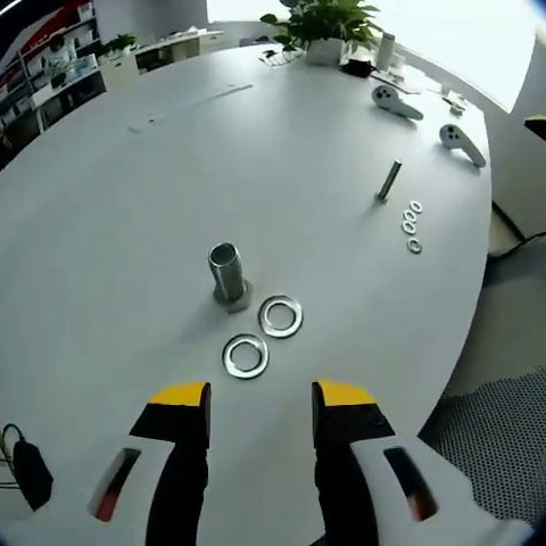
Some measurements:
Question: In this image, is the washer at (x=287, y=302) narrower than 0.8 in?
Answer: no

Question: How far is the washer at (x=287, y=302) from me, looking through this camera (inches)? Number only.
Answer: 7.8

